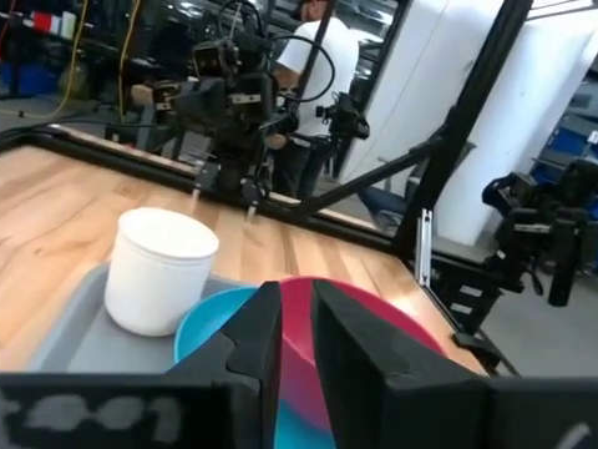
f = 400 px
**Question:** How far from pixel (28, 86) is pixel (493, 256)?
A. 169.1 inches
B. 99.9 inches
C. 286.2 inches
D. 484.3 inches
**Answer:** A. 169.1 inches

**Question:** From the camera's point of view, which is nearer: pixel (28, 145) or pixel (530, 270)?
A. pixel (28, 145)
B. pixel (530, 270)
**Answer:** A. pixel (28, 145)

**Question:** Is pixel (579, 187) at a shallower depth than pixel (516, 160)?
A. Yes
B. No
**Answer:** A. Yes

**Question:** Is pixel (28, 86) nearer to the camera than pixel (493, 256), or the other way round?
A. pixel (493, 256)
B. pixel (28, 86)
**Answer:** A. pixel (493, 256)

